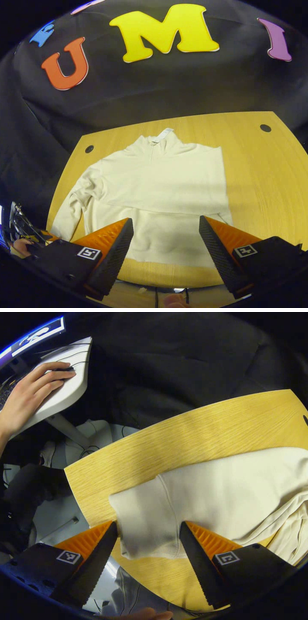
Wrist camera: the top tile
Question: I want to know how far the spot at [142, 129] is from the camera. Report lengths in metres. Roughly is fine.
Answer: It's about 0.67 metres away.

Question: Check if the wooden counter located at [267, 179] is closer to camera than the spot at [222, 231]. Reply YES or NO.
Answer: NO

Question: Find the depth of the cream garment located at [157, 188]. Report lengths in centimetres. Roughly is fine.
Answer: Somewhere near 41 centimetres.

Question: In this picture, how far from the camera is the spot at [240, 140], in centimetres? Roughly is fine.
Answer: That's 46 centimetres.

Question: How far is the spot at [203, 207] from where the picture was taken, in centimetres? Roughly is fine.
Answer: Approximately 32 centimetres.

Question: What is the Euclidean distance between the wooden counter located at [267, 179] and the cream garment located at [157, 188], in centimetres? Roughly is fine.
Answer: My estimate is 36 centimetres.

